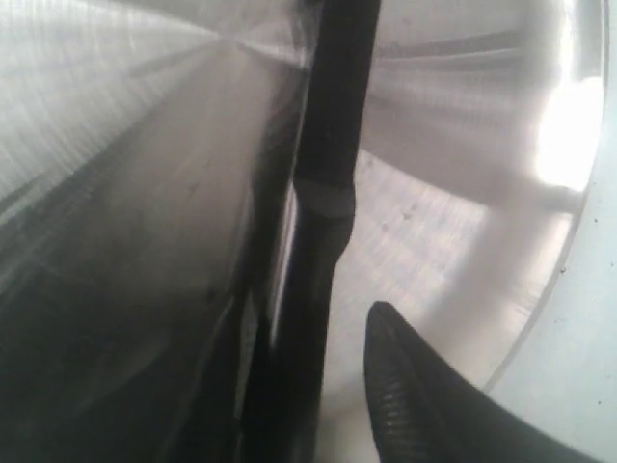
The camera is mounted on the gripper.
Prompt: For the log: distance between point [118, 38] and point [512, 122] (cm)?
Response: 12.5 cm.

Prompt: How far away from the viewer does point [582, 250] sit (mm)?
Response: 181 mm.

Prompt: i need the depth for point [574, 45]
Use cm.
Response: 17.5 cm.

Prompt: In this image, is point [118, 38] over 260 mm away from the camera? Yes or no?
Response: No.

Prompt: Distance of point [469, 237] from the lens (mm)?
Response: 157 mm.

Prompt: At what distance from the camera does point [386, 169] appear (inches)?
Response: 5.6 in.

